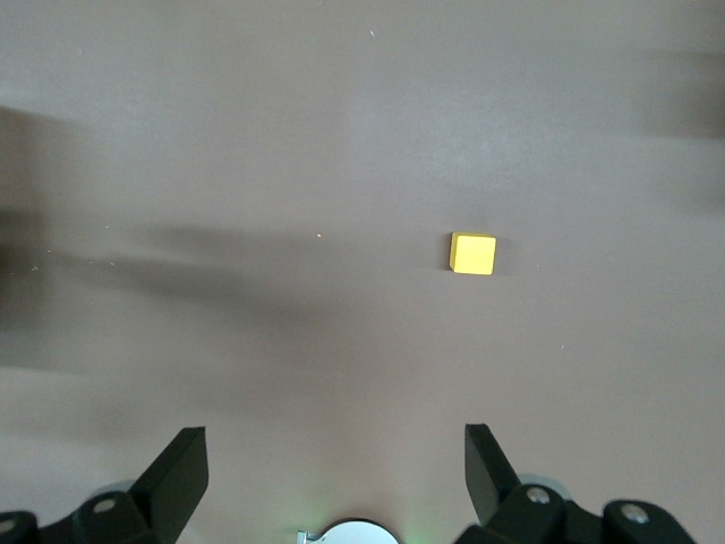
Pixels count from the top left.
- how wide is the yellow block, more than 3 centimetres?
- Yes
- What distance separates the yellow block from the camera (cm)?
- 57.2 centimetres
